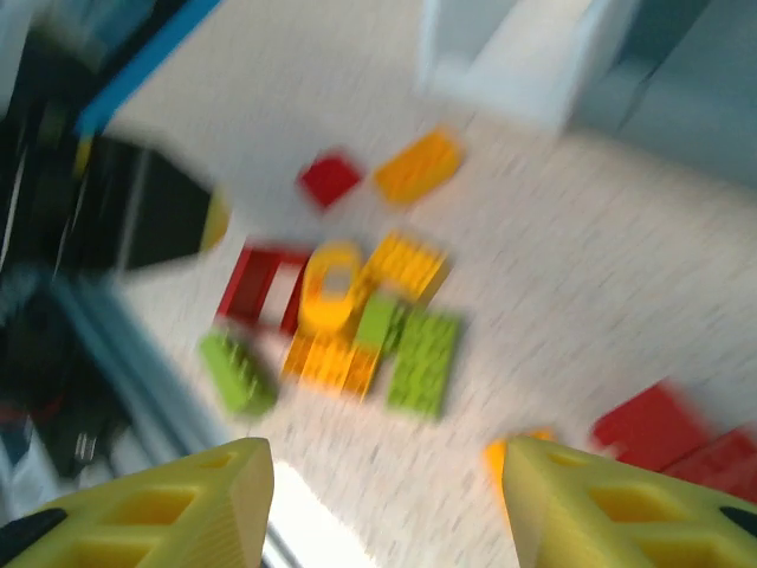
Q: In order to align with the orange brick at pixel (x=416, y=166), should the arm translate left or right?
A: right
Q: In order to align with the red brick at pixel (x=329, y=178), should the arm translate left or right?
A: left
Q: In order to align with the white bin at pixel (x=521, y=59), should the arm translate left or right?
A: right
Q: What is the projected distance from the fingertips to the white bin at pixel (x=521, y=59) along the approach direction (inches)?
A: 13.5 in
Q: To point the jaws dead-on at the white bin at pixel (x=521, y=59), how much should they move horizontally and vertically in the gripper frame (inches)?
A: 4.3 in to the right, 2.9 in up
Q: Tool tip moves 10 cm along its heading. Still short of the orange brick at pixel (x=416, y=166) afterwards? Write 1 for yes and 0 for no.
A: 1
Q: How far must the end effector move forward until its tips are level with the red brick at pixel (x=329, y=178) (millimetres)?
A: 298 mm
